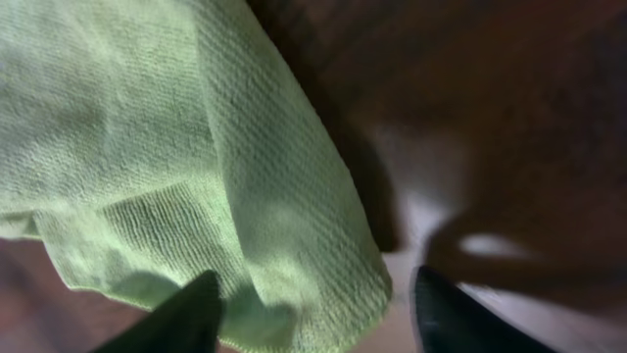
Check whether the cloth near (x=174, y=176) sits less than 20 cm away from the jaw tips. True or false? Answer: True.
